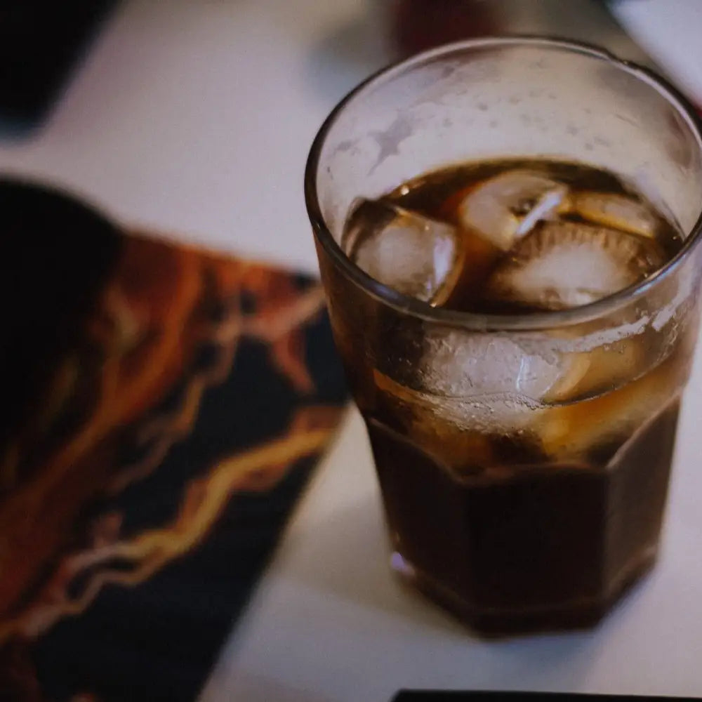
**Give me the range from the camera to the glass rim. Tell me briefly.**
The camera is 11.1 inches from the glass rim.

**Let me know the depth of the ice cube at (572, 267). Tell me briefly.**
Approximately 12.9 inches.

**What's your best estimate of how long the ice cube at (572, 267) is? Tell me briefly.**
Roughly 1.5 inches.

